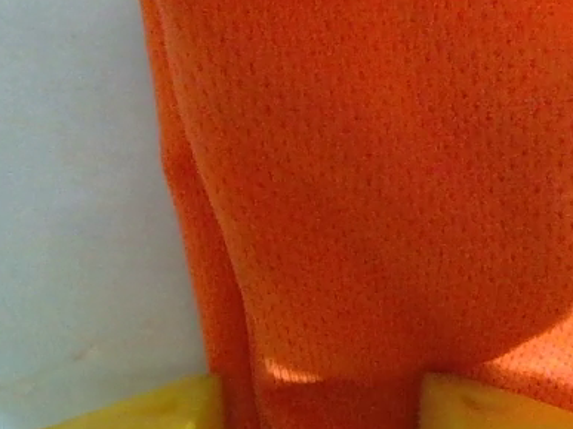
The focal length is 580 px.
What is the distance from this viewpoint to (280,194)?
83mm

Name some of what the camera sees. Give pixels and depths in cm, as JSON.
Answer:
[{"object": "t-shirt", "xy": [428, 129], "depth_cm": 8.6}]

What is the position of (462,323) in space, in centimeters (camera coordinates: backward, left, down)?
(-8.9, -2.7, 1.7)

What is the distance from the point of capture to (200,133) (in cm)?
8.1

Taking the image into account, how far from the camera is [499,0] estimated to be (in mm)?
83

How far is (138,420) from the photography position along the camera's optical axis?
0.077 meters

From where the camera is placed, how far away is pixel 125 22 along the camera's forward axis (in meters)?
0.083

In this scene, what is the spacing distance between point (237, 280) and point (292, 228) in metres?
0.012

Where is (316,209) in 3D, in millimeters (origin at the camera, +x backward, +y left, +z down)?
(-85, -4, -1)

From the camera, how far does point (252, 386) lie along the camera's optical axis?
94 mm

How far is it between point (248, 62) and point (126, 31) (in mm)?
19

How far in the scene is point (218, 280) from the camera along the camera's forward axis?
0.091 m

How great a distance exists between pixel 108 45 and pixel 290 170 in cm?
3.2

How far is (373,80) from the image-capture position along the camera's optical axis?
0.276 ft

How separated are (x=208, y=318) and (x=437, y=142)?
0.044 meters
